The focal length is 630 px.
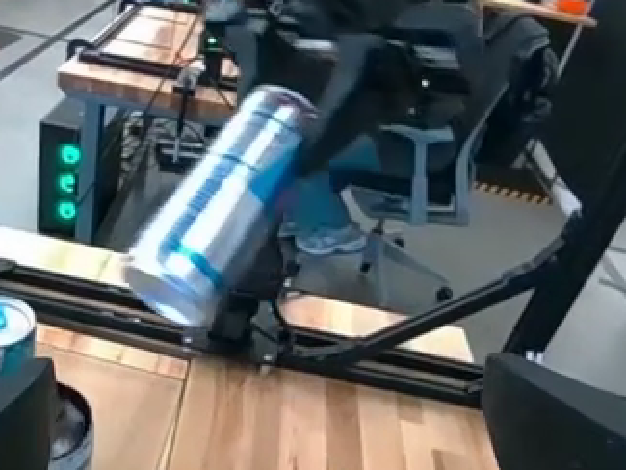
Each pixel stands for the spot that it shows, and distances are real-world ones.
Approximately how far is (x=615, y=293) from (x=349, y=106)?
3.355 meters

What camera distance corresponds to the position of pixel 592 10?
396.8 centimetres

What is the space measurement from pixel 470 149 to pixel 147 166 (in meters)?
1.451

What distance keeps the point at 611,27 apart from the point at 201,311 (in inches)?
158.63

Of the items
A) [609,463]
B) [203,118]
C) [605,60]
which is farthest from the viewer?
[605,60]

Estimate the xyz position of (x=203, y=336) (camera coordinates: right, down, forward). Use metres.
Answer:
(-0.150, 0.137, 0.829)

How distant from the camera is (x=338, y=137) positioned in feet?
1.209

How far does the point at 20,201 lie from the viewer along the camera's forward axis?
2619mm

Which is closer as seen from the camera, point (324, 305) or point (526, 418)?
point (526, 418)

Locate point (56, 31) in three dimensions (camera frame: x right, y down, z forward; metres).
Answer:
(-1.974, -1.573, 4.664)

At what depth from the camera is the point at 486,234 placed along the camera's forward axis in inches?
133.49

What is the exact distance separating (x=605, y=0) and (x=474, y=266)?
6.182ft

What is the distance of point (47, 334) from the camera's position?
0.780 meters

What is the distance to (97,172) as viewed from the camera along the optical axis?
206.4 cm

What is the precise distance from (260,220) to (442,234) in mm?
2981

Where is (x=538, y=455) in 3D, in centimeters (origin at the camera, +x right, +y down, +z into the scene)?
(3.2, 3.2, 9.3)

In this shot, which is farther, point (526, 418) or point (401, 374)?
point (401, 374)

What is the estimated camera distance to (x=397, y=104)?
0.377m

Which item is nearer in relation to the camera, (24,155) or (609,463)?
(609,463)

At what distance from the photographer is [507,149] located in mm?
2454

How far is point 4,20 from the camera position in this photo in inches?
182.52

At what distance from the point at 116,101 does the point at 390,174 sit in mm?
1025

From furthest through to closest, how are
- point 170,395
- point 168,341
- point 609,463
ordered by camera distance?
1. point 168,341
2. point 170,395
3. point 609,463
